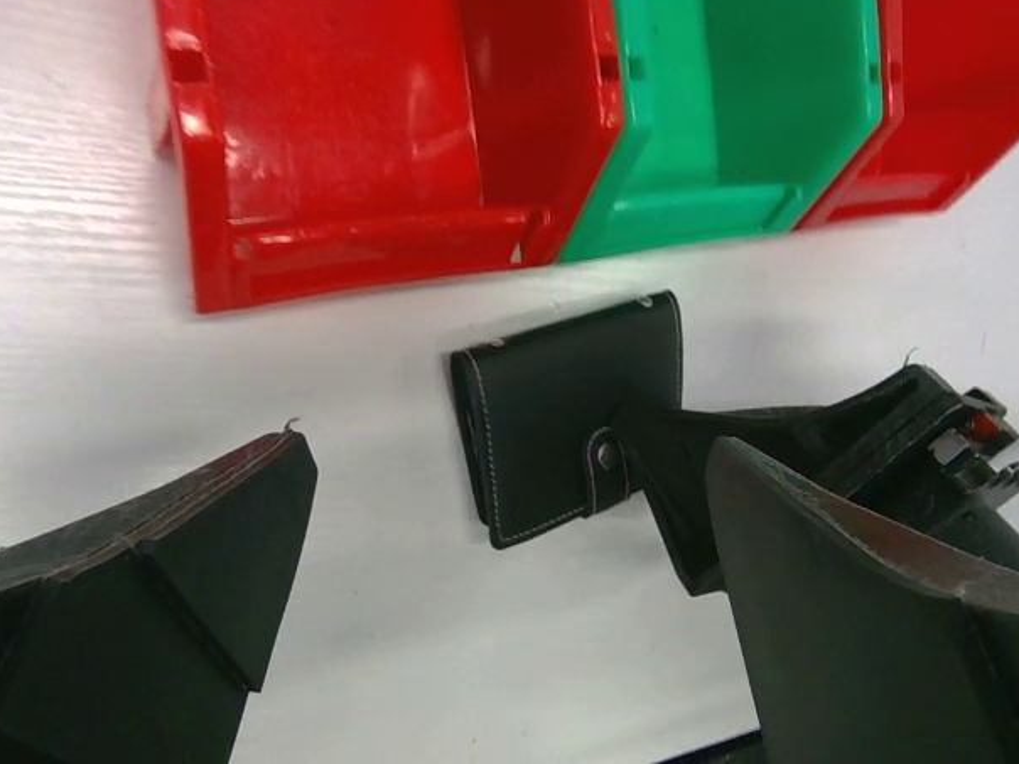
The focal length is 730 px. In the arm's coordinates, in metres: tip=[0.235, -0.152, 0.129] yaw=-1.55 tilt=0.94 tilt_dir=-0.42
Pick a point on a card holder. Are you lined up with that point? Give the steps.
Card holder: pixel (542, 383)
Spot straight below the gripper: (343, 392)
Error right in the picture ≈ 0.069 m
Error up in the picture ≈ 0.003 m
Picture right, in the arm's axes = (cos(yaw), sin(yaw)) = (cos(-1.55), sin(-1.55)) = (0.021, -1.000)
Picture up, in the arm's axes = (-sin(yaw), cos(yaw)) = (1.000, 0.021)
Move = error right × picture right + error up × picture up = 0.069 × (0.021, -1.000) + 0.003 × (1.000, 0.021) = (0.004, -0.069) m
Goal = tip + move = (0.235, -0.152) + (0.004, -0.069) = (0.239, -0.221) m
Length of the move = √(0.004² + (-0.069)²) = 0.069 m
Lined up (within 0.02 m)? 0.069 ≥ 0.02, so no
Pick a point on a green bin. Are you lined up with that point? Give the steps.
Green bin: pixel (749, 43)
Spot straight below the gripper: (343, 392)
Error right in the picture ≈ 0.166 m
Error up in the picture ≈ 0.142 m
Picture right, in the arm's axes = (cos(yaw), sin(yaw)) = (cos(-1.55), sin(-1.55)) = (0.021, -1.000)
Picture up, in the arm's axes = (-sin(yaw), cos(yaw)) = (1.000, 0.021)
Move = error right × picture right + error up × picture up = 0.166 × (0.021, -1.000) + 0.142 × (1.000, 0.021) = (0.145, -0.163) m
Goal = tip + move = (0.235, -0.152) + (0.145, -0.163) = (0.380, -0.315) m
Length of the move = √(0.145² + (-0.163)²) = 0.218 m
Lined up (within 0.02 m)? 0.218 ≥ 0.02, so no
